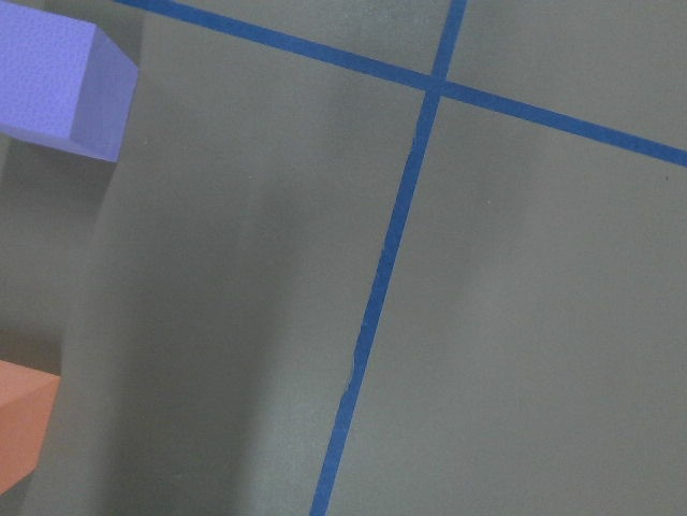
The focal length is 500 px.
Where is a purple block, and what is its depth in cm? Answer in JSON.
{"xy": [68, 81], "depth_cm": 24.6}
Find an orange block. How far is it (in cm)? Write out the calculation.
Pixel: (27, 389)
Opposite edges: (30, 369), (30, 473)
Apparent span = 473 - 369 = 104 px
Real span ≈ 6.3 cm
Distance from the camera = focal length * real span / apparent span = 500 * 6.3 / 104 = 30.3 cm
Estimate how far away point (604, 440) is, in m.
0.322
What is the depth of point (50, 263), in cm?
30.4
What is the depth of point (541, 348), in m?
0.319
